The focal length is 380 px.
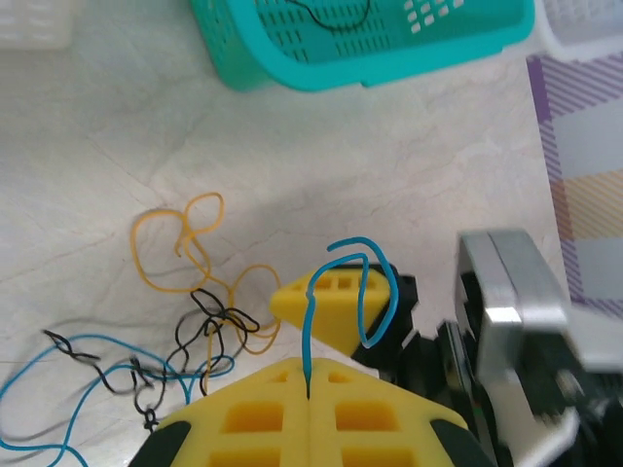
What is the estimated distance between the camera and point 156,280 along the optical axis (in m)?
0.237

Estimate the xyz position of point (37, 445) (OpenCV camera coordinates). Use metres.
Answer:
(-0.142, 0.111, 0.201)

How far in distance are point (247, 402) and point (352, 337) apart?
0.151 meters

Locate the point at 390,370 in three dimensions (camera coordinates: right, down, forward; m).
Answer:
(0.048, 0.077, 0.216)

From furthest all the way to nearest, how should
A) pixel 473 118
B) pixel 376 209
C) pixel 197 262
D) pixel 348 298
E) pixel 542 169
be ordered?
1. pixel 542 169
2. pixel 473 118
3. pixel 376 209
4. pixel 197 262
5. pixel 348 298

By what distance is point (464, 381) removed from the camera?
0.540 feet

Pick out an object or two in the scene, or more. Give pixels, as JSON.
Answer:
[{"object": "thin blue cable", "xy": [309, 336]}]

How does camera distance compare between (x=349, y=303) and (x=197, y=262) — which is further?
(x=197, y=262)

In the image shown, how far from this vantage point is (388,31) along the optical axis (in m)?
0.351

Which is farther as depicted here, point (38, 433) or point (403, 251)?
point (403, 251)

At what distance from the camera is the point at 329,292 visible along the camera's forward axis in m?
0.197

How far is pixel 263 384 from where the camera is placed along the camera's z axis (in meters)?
0.076

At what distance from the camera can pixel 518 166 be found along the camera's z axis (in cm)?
45.7

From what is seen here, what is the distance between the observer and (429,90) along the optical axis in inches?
15.02

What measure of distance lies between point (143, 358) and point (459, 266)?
190 mm

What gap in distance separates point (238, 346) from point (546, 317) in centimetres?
19.8

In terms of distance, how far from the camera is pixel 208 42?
25.0 centimetres

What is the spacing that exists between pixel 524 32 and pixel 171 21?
254 millimetres
